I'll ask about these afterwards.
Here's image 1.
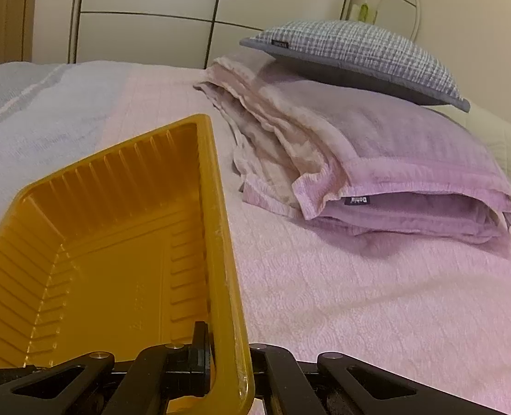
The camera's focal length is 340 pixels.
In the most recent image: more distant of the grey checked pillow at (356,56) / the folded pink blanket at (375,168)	The grey checked pillow.
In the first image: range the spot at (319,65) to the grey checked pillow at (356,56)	0.07 m.
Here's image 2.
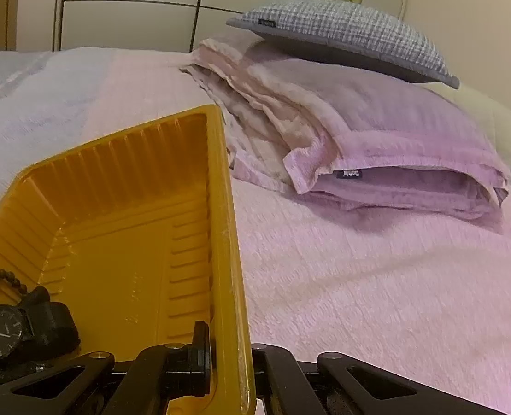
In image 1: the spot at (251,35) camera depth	2.08 m.
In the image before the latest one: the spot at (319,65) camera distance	0.59 m.
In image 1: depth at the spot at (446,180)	0.45 m.
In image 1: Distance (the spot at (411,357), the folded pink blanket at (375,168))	0.21 m.
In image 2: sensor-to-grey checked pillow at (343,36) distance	0.55 m.
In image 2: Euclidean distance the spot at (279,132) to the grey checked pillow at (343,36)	0.24 m.
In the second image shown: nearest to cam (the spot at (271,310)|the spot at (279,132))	The spot at (271,310).
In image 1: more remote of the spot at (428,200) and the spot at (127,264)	The spot at (428,200).
